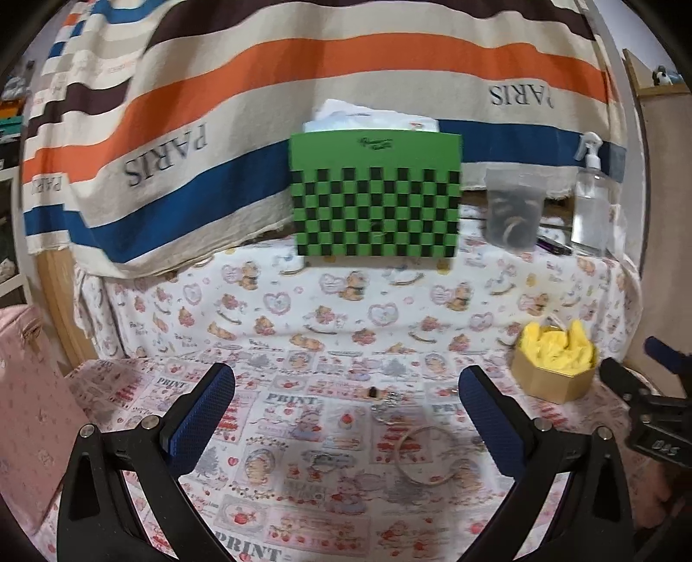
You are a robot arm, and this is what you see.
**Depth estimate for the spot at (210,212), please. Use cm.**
Roughly 28.7cm from the viewpoint.

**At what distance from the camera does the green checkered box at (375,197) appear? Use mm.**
Around 252mm.

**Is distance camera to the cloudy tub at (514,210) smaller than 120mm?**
No.

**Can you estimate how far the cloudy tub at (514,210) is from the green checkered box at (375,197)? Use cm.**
19.1cm or so.

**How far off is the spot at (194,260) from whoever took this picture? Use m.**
Looks like 0.317m.

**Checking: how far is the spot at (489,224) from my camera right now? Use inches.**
Approximately 12.8in.

